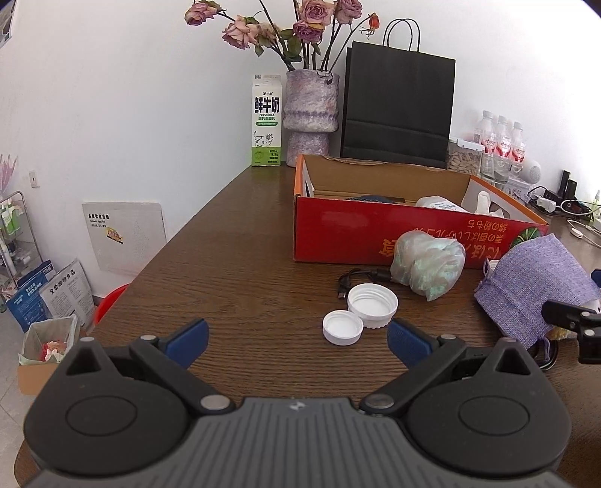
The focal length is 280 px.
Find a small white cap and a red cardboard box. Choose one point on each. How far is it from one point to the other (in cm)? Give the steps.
Small white cap: at (343, 327), depth: about 20.0 cm
Red cardboard box: at (334, 229), depth: about 26.6 cm
Difference across the image: about 7.7 cm
Depth difference = 26.6 - 20.0 = 6.6 cm
Straight-line distance = sqrt(difference across the image^2 + depth difference^2) = sqrt(7.7^2 + 6.6^2) = 10.1 cm
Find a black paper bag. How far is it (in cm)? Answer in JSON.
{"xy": [397, 94], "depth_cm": 54.4}
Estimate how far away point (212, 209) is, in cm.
41.6
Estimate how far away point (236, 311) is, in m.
0.224
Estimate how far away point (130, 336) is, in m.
0.187
